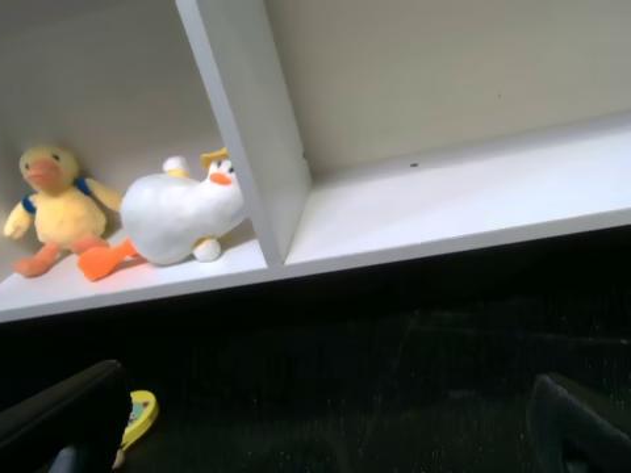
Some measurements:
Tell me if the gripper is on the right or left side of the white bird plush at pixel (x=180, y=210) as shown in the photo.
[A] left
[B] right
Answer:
B
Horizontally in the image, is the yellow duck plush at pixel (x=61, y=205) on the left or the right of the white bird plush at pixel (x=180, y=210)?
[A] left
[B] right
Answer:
A
